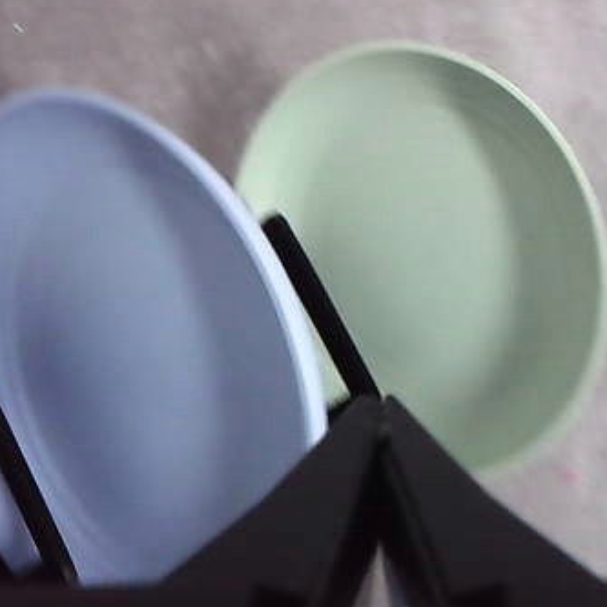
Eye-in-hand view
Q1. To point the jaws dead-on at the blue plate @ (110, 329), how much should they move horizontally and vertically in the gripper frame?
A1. 9.8 centimetres to the left, then 5.9 centimetres down.

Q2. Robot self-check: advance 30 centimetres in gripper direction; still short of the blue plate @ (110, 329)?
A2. No.

